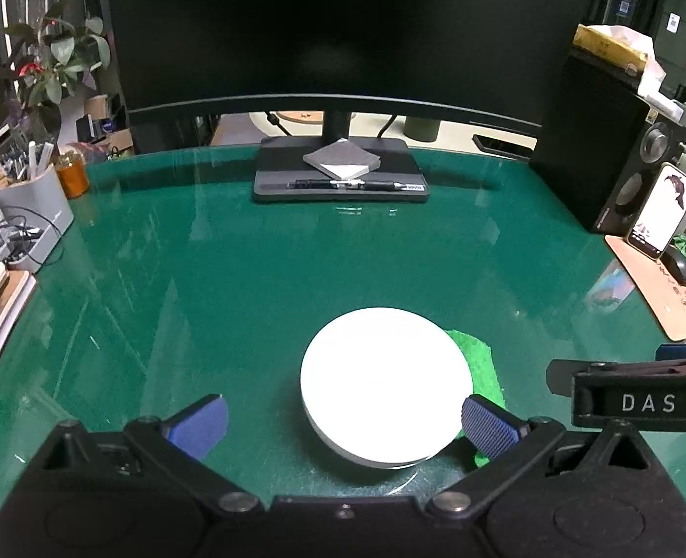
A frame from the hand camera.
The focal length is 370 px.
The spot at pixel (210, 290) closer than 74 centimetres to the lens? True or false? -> true
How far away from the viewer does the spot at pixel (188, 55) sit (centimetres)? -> The depth is 33.0 centimetres.
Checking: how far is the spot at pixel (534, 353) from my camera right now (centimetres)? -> Looks like 31.8 centimetres.
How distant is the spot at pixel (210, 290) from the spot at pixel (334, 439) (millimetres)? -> About 209 millimetres.
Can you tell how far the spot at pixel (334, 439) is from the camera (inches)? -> Close to 7.8 inches.
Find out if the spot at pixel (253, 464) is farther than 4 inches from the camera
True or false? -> true
